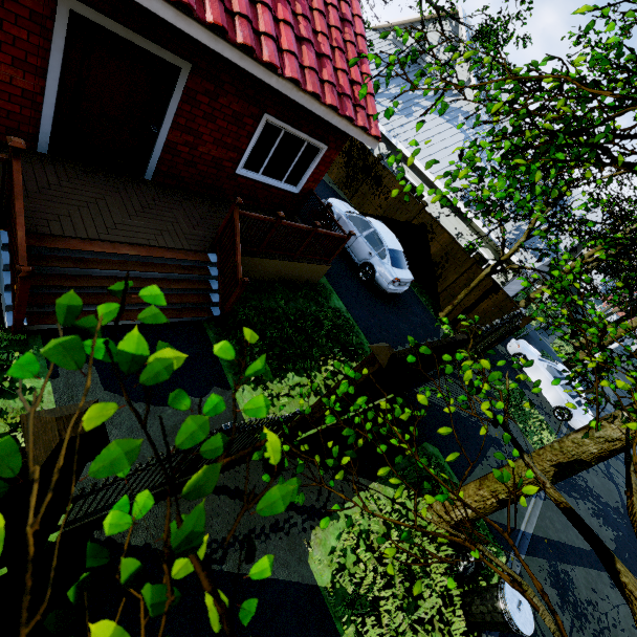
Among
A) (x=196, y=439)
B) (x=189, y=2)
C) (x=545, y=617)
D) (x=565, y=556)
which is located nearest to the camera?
(x=196, y=439)

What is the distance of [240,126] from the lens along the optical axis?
6.75 m

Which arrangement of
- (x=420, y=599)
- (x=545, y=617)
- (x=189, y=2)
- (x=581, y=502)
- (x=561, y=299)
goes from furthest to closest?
(x=581, y=502) > (x=420, y=599) > (x=189, y=2) > (x=561, y=299) > (x=545, y=617)

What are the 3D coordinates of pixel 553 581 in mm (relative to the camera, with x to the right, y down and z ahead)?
(5271, 5897, 7537)

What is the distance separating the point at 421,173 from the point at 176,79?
13509mm

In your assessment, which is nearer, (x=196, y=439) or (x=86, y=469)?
(x=196, y=439)

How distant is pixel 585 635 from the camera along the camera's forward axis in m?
7.02

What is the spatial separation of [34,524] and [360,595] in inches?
229

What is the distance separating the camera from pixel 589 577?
8439mm

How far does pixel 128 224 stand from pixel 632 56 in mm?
6886

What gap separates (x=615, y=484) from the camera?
13.8 m

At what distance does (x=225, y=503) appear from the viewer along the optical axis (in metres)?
4.46

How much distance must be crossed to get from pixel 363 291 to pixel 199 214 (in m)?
5.77

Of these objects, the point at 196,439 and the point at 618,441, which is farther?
the point at 618,441

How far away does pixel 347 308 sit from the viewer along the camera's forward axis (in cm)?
962

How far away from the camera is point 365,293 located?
10.9 m

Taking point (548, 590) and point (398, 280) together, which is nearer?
point (548, 590)

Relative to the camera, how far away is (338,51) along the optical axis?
711cm

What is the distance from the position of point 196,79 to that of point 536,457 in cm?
842

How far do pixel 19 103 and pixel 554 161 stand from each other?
7158 millimetres

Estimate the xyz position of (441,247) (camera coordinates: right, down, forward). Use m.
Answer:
(5.20, -3.00, 14.12)

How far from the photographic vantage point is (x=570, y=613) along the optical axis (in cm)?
719

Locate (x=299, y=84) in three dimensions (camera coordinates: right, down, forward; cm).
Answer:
(-36, -438, 624)
